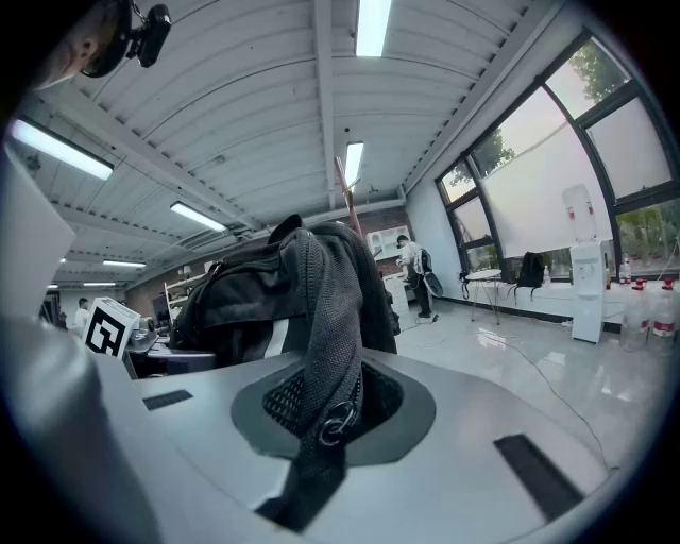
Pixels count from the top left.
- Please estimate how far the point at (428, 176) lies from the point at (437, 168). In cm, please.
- Roughly 31.1 centimeters.
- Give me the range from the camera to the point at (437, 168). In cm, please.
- About 251.0 centimeters.
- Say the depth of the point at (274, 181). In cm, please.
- Approximately 237.2 centimeters.
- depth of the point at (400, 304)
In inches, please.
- Somewhere near 123.5 inches.
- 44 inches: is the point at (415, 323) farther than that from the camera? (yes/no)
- Yes.
